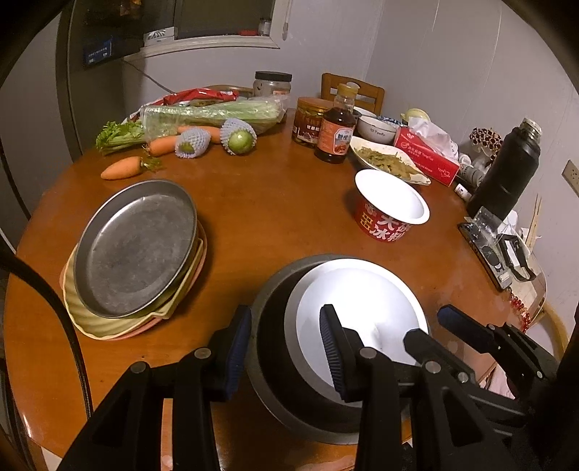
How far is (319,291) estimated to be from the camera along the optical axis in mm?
156

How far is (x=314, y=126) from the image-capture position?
0.383 meters

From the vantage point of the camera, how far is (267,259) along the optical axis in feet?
0.744

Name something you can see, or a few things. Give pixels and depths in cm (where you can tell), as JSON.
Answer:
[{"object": "darker outer bowl", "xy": [271, 326], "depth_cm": 13.6}, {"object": "black flask", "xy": [507, 174]}, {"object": "steel plate", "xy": [138, 242], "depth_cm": 17.4}, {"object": "red paper noodle bowl", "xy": [391, 213], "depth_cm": 22.3}, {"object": "bright inner bowl", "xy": [362, 300], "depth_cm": 17.0}, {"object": "sauce bottle", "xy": [337, 134], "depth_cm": 33.9}]

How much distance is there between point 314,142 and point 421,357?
0.416 m

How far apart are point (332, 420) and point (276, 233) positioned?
0.645 ft

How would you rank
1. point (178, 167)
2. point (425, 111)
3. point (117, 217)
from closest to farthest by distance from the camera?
point (117, 217) < point (178, 167) < point (425, 111)

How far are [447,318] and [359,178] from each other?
0.647ft

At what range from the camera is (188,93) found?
1.129 feet

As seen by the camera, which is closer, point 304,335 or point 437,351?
point 437,351

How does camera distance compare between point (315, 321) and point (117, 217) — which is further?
point (117, 217)

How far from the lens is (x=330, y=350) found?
0.092 metres

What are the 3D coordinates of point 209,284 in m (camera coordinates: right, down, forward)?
(-0.073, 0.029, 0.198)

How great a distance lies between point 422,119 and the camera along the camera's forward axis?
1.303 feet

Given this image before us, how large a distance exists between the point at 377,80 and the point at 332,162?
1215mm

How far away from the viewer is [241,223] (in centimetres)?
25.3

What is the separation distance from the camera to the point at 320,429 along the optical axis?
9.8cm

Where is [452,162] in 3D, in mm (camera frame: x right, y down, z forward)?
(400, -221, 397)
